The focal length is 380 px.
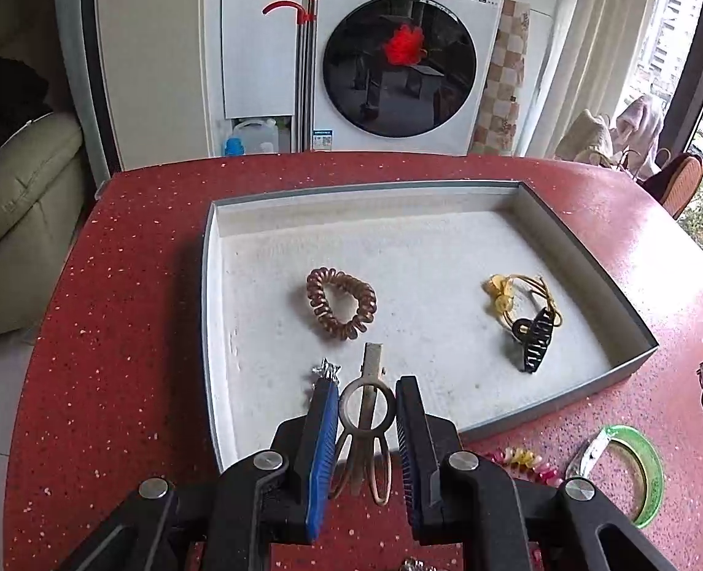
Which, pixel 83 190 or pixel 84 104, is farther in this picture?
pixel 83 190

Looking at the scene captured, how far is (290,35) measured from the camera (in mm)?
951

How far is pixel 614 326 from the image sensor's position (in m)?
0.247

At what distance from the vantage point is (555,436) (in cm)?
19.9

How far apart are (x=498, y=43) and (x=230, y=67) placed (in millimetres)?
898

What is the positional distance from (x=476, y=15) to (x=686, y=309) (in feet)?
3.571

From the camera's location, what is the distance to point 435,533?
65 millimetres

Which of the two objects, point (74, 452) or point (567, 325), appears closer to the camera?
point (74, 452)

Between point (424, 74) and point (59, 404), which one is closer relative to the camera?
point (59, 404)

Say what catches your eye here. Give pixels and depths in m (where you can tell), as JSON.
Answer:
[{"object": "green bangle", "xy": [640, 473]}, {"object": "washing machine", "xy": [401, 56], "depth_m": 1.015}, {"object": "grey tray", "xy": [634, 338], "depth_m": 0.228}, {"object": "yellow hair tie", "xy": [506, 292]}, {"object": "brown coil hair tie", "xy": [342, 304]}, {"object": "bronze hair clip", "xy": [367, 412], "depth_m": 0.121}]

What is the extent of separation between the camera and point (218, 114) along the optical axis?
983 mm

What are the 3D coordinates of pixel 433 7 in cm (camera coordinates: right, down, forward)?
(23.6, -84.1, 90.1)

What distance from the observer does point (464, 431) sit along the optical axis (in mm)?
165

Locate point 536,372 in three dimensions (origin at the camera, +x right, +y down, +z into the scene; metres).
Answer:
(0.123, 0.058, 0.227)

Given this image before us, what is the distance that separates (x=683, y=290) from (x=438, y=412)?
348 mm

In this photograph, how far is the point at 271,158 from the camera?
406 mm

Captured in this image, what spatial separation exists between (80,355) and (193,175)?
23.5 centimetres

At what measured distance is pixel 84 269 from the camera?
0.270 m
